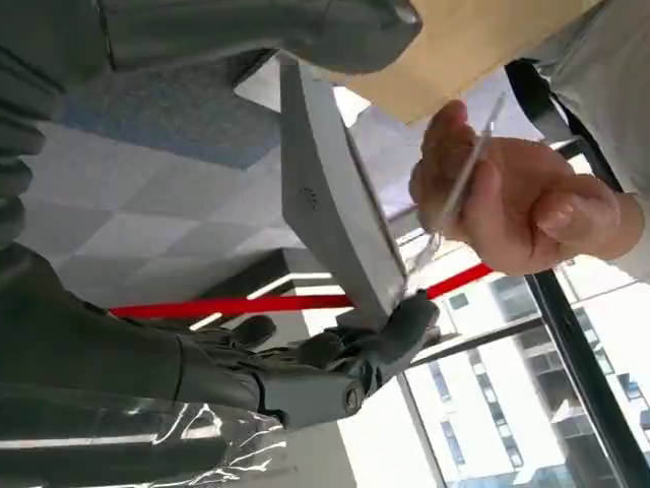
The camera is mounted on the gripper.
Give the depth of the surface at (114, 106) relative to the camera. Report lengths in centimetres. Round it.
I'd estimate 146 cm.
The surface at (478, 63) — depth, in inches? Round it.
21 in from the camera.
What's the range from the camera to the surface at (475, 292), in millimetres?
I'd estimate 3766 mm.
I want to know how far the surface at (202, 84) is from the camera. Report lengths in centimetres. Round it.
About 152 cm.
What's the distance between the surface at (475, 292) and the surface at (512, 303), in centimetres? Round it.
Close to 30 cm.
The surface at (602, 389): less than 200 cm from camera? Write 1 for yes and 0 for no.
0
